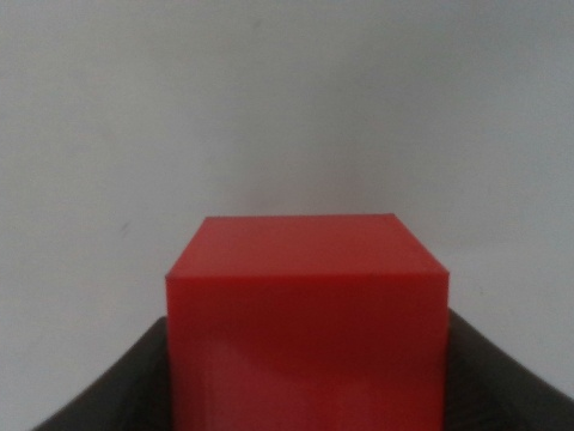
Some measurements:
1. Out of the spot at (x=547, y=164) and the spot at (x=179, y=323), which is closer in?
the spot at (x=179, y=323)
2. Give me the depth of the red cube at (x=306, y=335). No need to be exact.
100 mm
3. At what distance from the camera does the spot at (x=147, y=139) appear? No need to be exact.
170 mm
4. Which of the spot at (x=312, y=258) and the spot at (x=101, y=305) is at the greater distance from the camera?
the spot at (x=101, y=305)
